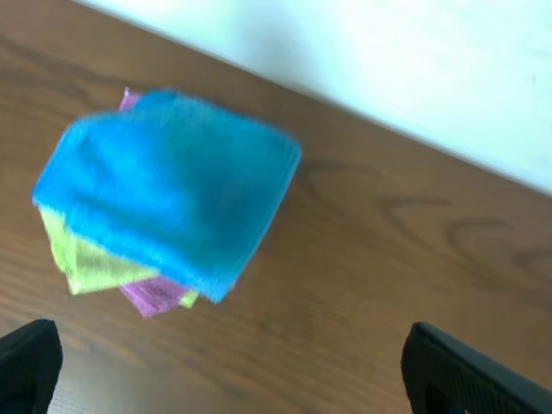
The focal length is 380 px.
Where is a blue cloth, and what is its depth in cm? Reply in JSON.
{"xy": [165, 178], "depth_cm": 28.0}
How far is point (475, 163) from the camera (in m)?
0.500
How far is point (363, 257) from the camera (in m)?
0.430
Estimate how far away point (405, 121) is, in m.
0.488
